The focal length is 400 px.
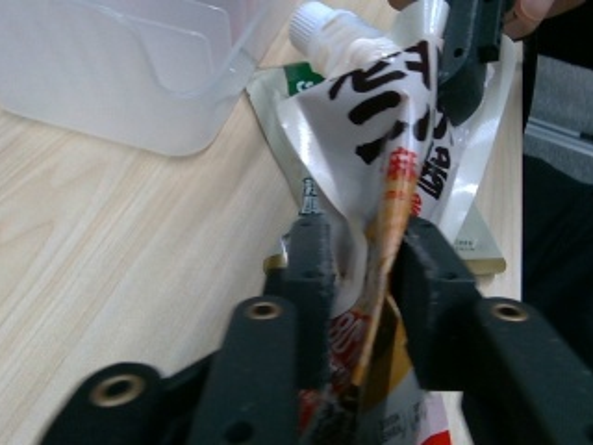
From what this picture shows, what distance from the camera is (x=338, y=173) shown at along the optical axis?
0.395ft

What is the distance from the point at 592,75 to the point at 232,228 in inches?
73.23

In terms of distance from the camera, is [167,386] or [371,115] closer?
[167,386]

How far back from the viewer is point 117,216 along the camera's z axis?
210 mm

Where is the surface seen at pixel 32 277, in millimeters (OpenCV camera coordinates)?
(-118, 25, 189)

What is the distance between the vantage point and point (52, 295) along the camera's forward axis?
0.184 metres

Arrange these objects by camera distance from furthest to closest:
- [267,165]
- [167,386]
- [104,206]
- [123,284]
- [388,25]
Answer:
1. [388,25]
2. [267,165]
3. [104,206]
4. [123,284]
5. [167,386]

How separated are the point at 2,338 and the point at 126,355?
1.98 inches

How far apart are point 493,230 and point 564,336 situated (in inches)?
3.78

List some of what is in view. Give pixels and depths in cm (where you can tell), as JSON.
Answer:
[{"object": "white spouted pouch", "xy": [388, 121], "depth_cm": 10.3}, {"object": "clear container", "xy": [121, 76]}]

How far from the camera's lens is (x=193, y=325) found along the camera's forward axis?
181 millimetres

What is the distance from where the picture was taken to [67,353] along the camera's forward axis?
0.171 meters

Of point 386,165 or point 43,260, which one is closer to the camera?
point 386,165

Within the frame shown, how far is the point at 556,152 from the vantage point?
47.79 inches

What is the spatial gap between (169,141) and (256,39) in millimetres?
90

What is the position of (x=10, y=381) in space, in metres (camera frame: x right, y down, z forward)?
(-0.111, 0.062, 0.164)

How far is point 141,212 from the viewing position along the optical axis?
0.213 m

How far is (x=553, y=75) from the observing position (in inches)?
57.99
